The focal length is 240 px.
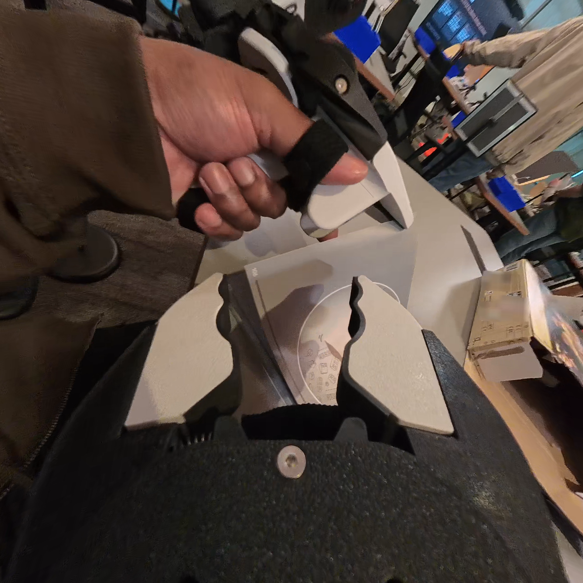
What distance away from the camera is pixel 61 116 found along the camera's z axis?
0.321 ft

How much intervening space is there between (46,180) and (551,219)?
3068mm

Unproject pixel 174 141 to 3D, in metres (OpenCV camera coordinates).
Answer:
(-0.058, -0.075, 0.122)

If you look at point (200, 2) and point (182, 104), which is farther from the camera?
point (200, 2)

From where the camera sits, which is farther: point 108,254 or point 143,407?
point 108,254

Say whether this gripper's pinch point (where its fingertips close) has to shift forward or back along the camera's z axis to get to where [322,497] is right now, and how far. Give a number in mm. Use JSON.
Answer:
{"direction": "back", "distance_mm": 99}

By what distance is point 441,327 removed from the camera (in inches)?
13.43

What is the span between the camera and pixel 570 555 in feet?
0.915

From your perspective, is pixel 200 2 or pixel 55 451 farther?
pixel 200 2

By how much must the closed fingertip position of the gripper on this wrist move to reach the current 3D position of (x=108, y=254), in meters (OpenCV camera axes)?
(-0.663, -0.126, 0.745)

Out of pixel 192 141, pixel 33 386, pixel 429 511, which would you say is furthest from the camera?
pixel 33 386

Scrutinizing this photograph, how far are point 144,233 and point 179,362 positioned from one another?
1.158 meters

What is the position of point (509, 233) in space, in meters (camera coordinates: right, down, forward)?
(2.063, -0.545, 2.316)

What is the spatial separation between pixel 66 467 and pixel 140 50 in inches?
5.69

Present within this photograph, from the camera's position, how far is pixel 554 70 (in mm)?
1413

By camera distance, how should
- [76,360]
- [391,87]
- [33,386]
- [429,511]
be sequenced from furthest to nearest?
[391,87]
[76,360]
[33,386]
[429,511]

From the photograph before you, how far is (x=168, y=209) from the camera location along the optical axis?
0.470 feet

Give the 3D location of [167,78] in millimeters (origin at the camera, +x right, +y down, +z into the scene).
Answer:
(-53, -91, 105)

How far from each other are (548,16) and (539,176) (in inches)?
220.40

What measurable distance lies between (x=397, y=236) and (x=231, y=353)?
0.452 ft

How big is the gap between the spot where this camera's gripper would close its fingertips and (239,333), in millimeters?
61

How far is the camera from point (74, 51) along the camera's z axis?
94 millimetres

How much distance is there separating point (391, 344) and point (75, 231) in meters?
0.176

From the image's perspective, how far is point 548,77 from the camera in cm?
143.2

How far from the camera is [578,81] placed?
1369 mm

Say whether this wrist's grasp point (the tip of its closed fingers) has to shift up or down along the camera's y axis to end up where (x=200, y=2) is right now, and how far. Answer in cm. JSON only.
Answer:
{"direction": "up", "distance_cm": 14.7}

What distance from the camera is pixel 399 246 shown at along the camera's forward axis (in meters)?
0.169
